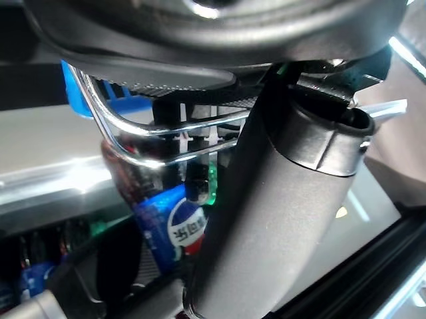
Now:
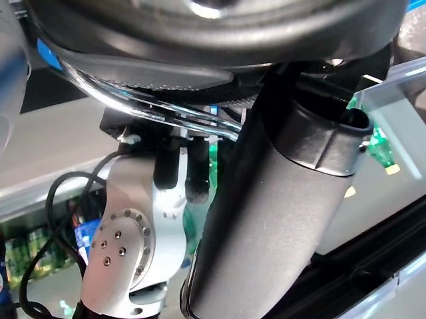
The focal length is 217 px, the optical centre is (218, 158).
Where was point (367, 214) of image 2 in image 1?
[317, 261]
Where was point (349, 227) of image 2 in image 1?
[299, 276]
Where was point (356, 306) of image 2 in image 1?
out of view
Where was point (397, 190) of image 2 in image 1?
[345, 234]
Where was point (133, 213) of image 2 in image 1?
out of view
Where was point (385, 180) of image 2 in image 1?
[333, 223]
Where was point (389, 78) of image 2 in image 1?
hidden
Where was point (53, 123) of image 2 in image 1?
out of view
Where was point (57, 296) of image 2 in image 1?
out of view
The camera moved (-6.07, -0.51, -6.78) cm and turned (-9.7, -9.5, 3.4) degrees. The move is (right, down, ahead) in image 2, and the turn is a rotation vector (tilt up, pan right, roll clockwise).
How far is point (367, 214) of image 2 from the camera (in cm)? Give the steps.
Match in image 1: (317, 261)
Lens distortion: small
Corrected for the turn = (317, 261) rotated by (9.7, 9.5, -3.4) degrees = (362, 219)
Disparity in x = 362 - 367 = -5 px, too small to triangulate
Depth by eye: about 70.2 cm
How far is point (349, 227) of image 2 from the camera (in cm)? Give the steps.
Match in image 1: (299, 276)
Lens distortion: small
Corrected for the turn = (299, 276) rotated by (9.7, 9.5, -3.4) degrees = (341, 233)
Disparity in x = 341 - 349 = -8 px, too small to triangulate
Depth by eye: about 68.6 cm
